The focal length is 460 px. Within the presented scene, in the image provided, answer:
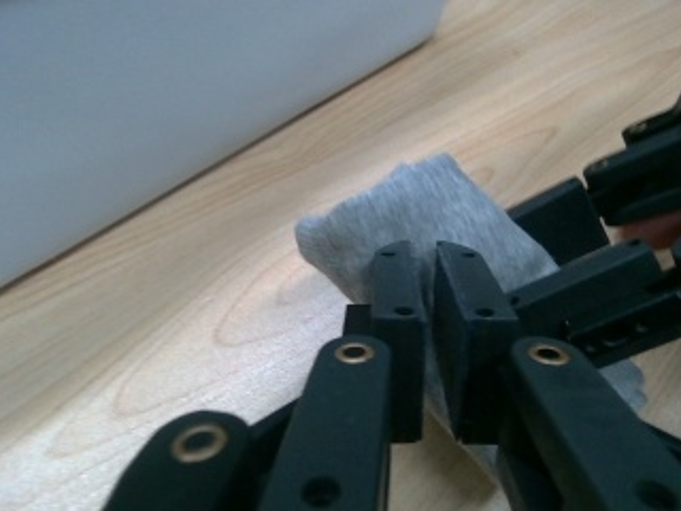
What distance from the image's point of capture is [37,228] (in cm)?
13.8

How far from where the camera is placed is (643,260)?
0.259ft

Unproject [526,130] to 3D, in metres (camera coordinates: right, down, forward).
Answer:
(0.085, -0.057, 0.203)

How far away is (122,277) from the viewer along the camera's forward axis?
0.15 metres

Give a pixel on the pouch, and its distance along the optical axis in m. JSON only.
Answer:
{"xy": [428, 201], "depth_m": 0.096}

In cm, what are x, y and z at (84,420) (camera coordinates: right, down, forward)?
(-6.3, 4.1, 11.8)

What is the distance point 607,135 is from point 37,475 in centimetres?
23.9

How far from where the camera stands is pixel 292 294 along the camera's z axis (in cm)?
14.3

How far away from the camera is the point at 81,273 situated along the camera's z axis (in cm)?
14.7

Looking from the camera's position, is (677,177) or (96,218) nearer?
(677,177)

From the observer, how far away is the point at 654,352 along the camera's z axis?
0.433ft

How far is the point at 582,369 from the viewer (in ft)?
0.19

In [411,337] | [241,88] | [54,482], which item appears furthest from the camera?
[241,88]

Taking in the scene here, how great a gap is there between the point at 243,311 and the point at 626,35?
29.1cm

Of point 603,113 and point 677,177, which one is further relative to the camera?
point 603,113

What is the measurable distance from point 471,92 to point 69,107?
172 millimetres

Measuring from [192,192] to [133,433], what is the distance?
0.09 meters

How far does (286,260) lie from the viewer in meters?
0.15
